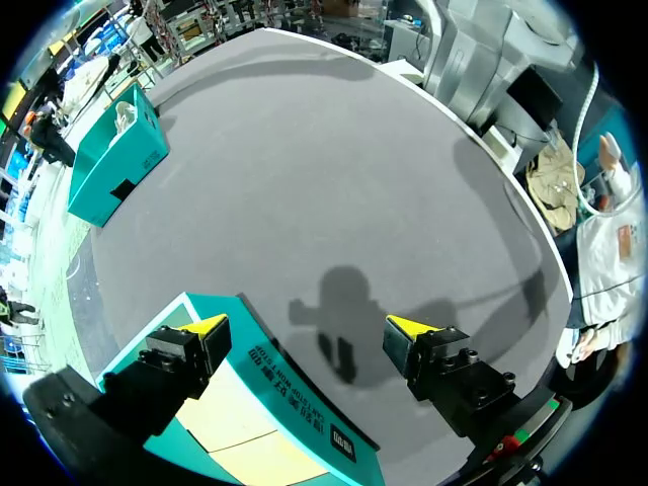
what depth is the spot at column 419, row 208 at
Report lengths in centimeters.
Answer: 33.6cm
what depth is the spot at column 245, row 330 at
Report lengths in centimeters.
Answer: 24.8cm
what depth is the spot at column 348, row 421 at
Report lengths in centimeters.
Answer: 25.1cm
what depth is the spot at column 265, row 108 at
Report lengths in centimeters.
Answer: 41.6cm
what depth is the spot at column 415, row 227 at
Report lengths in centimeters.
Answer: 32.8cm
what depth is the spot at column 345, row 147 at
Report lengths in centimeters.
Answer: 37.4cm
